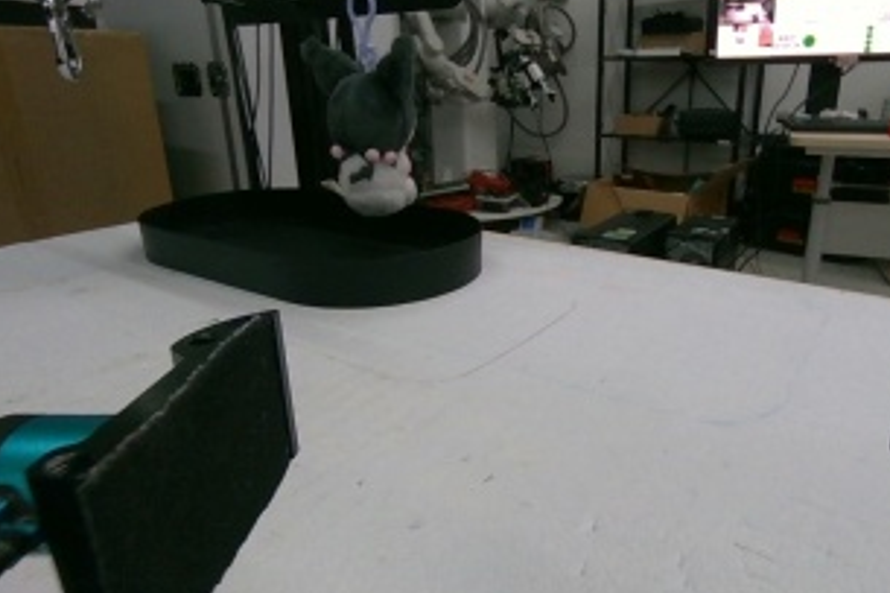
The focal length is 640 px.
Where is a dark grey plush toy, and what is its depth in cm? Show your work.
Position in the image: (372, 112)
Edge pixels: (358, 65), (358, 211)
Apparent size = 211 - 65 = 146 px
Physical size ≈ 10.3 cm
Depth = focal length · physical size / apparent size = 640 · 10.3 / 146 = 45.2 cm
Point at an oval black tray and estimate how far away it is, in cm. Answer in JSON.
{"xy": [240, 252], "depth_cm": 40.9}
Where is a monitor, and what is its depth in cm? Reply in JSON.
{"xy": [798, 10], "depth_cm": 153.2}
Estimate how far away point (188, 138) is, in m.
2.390
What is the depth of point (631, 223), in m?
1.831
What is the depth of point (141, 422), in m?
0.062
